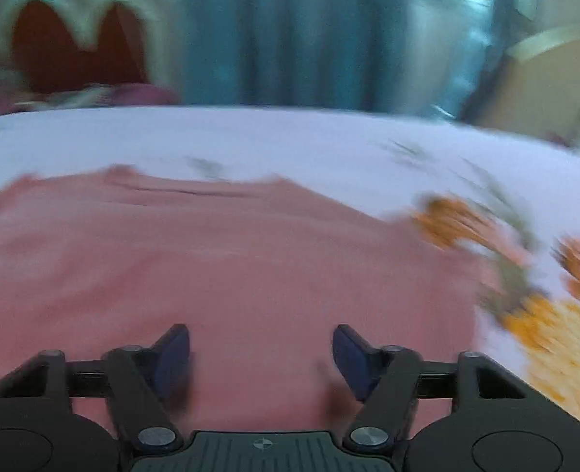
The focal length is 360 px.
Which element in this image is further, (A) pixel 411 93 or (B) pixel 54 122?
(A) pixel 411 93

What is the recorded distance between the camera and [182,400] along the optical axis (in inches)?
6.91

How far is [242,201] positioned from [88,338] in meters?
0.178

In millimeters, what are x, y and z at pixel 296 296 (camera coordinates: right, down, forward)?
(4, 40, 240)

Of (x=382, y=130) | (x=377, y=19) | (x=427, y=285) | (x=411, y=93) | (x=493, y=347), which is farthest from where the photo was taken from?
(x=411, y=93)

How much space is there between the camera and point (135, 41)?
4.051 feet

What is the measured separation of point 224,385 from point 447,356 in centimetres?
13.8

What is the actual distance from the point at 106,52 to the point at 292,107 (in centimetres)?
86.0

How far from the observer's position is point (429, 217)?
31.8 cm

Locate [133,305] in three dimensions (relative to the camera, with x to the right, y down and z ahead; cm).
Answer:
(-10.6, 4.7, 22.5)

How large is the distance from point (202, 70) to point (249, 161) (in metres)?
1.067

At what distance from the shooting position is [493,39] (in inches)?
36.69

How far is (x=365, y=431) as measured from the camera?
0.194ft

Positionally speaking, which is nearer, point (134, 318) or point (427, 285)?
point (134, 318)

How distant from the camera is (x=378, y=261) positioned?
10.54 inches

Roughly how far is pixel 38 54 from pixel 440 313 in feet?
6.424

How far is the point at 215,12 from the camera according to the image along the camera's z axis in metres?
1.097

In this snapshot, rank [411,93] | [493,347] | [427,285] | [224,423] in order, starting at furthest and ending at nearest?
[411,93] → [427,285] → [493,347] → [224,423]

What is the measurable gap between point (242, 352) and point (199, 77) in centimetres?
130.2

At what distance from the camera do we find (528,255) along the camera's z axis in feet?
0.929

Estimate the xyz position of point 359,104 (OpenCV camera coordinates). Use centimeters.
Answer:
(24.9, -46.2, 119.7)

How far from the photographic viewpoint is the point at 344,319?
0.225 meters
